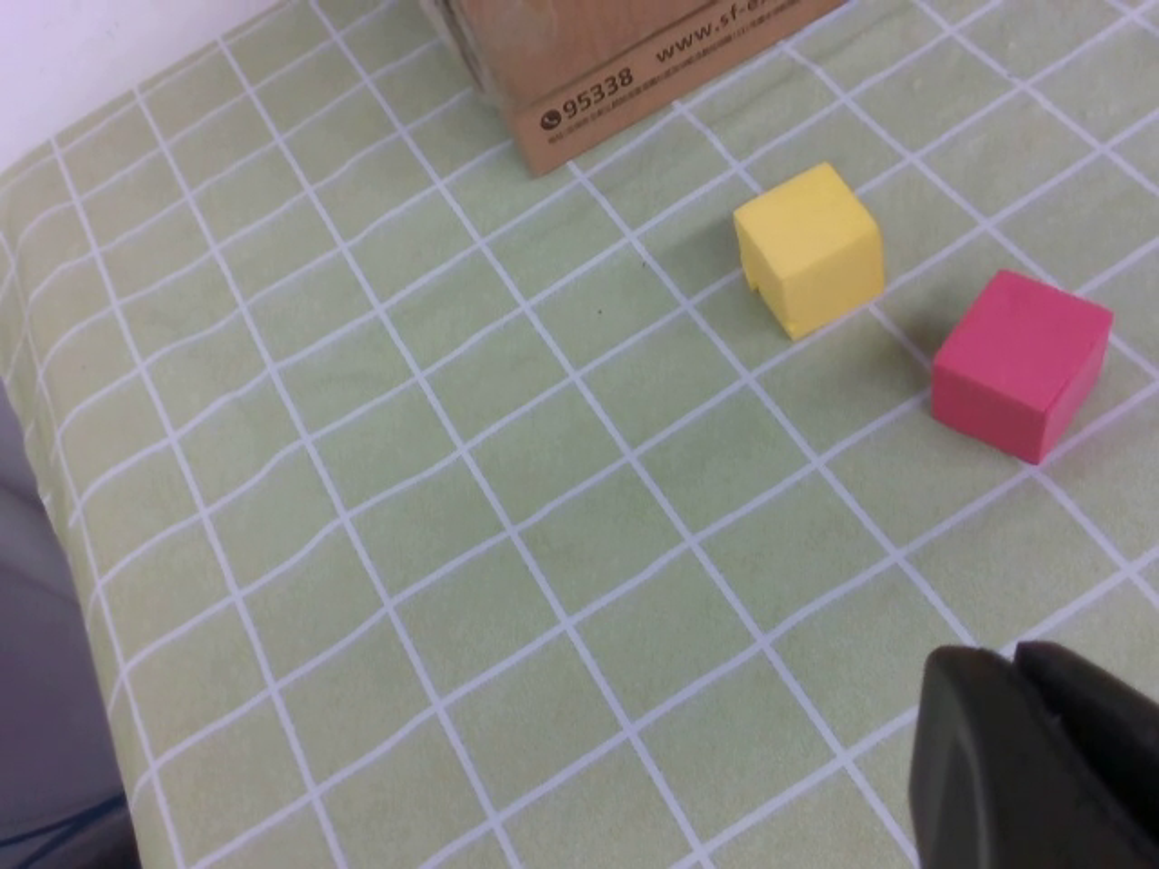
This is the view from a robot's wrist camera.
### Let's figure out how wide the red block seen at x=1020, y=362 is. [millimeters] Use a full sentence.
The estimated width of the red block seen at x=1020, y=362 is 44 millimeters.

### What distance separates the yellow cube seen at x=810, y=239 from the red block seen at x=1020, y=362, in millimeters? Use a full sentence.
In the real scene, the yellow cube seen at x=810, y=239 and the red block seen at x=1020, y=362 are separated by 75 millimeters, point to point.

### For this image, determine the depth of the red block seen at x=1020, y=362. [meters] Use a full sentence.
Measured from the camera, the red block seen at x=1020, y=362 is 0.308 meters away.

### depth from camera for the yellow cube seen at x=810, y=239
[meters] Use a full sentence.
The yellow cube seen at x=810, y=239 appears at a camera distance of 0.346 meters.

